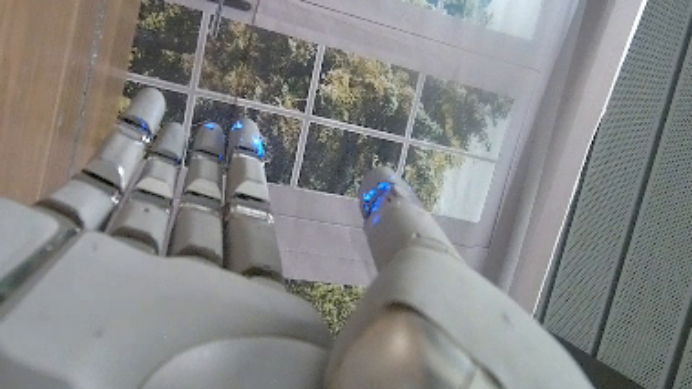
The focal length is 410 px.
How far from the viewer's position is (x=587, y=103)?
2.876 feet

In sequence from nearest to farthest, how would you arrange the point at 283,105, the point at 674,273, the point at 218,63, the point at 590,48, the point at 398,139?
the point at 218,63, the point at 283,105, the point at 398,139, the point at 590,48, the point at 674,273

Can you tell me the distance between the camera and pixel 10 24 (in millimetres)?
159

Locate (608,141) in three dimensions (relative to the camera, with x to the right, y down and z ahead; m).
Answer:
(0.866, -0.178, 1.603)

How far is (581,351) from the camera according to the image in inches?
62.05

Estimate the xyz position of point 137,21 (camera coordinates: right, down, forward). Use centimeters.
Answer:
(-31.5, -24.3, 55.3)

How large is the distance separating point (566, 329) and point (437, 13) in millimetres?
1275

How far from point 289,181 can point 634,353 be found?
127.2cm

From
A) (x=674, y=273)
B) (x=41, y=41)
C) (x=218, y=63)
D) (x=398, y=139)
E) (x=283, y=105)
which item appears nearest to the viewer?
(x=41, y=41)

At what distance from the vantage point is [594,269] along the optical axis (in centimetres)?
158.7

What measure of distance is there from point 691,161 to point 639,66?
33.8cm

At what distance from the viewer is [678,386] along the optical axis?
4.458 feet

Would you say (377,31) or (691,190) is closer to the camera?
(377,31)

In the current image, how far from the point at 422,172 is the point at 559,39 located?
0.348 metres

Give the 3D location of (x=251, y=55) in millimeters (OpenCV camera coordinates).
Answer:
(-156, -209, 634)

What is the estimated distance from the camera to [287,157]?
69.6cm

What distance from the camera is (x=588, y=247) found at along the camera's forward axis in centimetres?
160.9

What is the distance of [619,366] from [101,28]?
1.653 m

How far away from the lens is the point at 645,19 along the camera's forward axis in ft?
5.152

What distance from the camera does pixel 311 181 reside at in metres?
0.724

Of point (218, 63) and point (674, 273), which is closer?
point (218, 63)

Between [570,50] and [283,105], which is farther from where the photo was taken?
[570,50]

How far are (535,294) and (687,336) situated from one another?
0.689 meters
